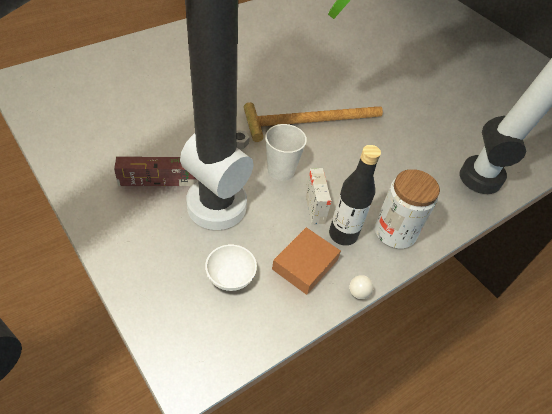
- Which is the far one, the cup at (287, 142) or the ball at (361, 287)?
1) the cup
2) the ball
- 1
- How far back from the lens is the box at (152, 172)?
1) 100.2 centimeters
2) 669.4 centimeters
3) 355.4 centimeters
4) 188.7 centimeters
- 1
- Depth of the point at (388, 42) from the viewer?
1) 101.4 centimeters
2) 146.2 centimeters
3) 210.9 centimeters
- 2
- So how far away from us is the point at (181, 361) in this picture?
1) 80.4 centimeters
2) 42.0 centimeters
- 1
- Find the real distance, not the image one, between the box at (152, 172) and the point at (382, 177).
1) 50.1 centimeters
2) 100.2 centimeters
3) 12.5 centimeters
4) 25.0 centimeters
- 1
- What's the straight distance from the cup at (287, 142) over to the ball at (361, 287)?
1) 20.4 centimeters
2) 65.7 centimeters
3) 36.6 centimeters
4) 11.3 centimeters
- 3
